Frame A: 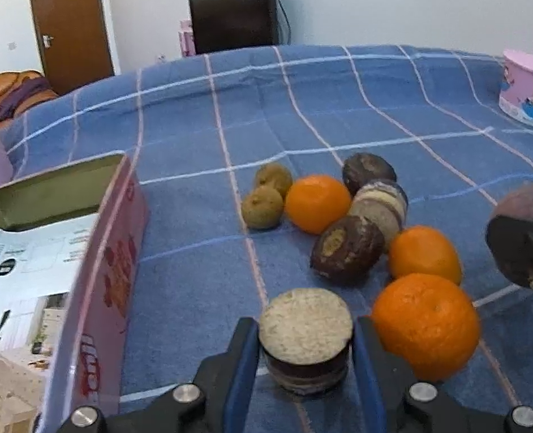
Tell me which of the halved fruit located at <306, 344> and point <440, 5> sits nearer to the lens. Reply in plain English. It's the halved fruit located at <306, 344>.
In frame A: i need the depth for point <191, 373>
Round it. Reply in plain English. That's 0.14 meters.
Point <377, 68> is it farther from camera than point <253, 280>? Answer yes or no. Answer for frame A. Yes.
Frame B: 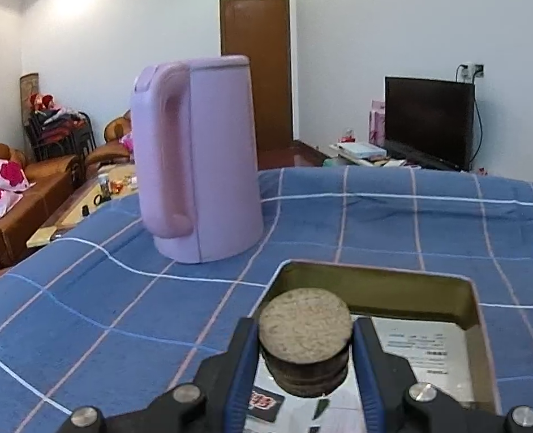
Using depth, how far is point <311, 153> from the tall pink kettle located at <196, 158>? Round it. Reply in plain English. Around 3.72 meters.
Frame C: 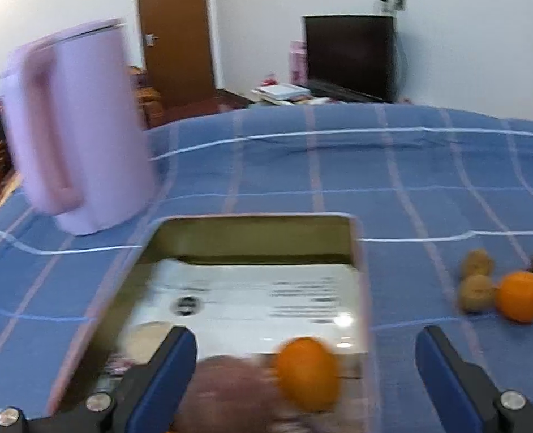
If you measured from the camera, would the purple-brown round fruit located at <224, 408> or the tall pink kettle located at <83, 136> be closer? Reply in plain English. The purple-brown round fruit, I think.
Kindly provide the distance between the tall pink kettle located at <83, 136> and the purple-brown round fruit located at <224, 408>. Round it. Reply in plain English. About 0.28 meters, straight-line.
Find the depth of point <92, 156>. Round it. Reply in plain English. That's 0.31 meters.
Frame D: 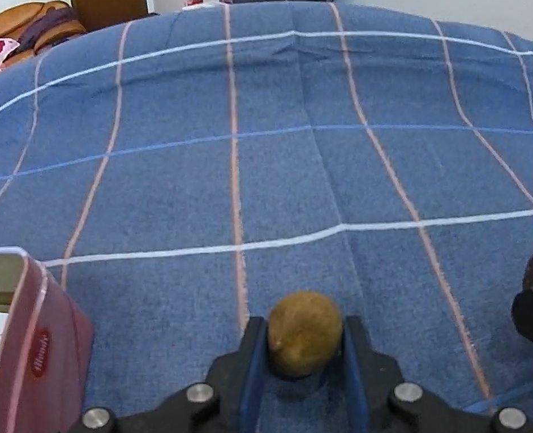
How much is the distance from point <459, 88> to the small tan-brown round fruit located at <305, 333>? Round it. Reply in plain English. They're about 0.25 meters apart.
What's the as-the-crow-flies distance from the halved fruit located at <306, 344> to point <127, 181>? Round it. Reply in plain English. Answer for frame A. Close to 0.16 meters.
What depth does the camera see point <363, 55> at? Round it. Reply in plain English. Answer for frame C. It's about 1.58 meters away.
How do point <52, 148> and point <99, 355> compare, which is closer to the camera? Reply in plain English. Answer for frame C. Point <99, 355> sits closer.
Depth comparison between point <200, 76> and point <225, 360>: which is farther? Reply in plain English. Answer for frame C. Point <200, 76> is farther.
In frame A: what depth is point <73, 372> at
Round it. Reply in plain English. I'd say 0.10 meters.
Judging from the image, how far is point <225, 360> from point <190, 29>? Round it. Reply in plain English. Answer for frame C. Around 4.42 meters, point to point.
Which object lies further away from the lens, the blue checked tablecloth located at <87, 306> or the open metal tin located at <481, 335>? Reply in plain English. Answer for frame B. The blue checked tablecloth, by depth.
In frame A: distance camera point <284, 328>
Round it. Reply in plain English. It's 0.11 meters away.
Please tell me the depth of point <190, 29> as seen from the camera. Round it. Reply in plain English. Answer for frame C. 3.75 meters from the camera.
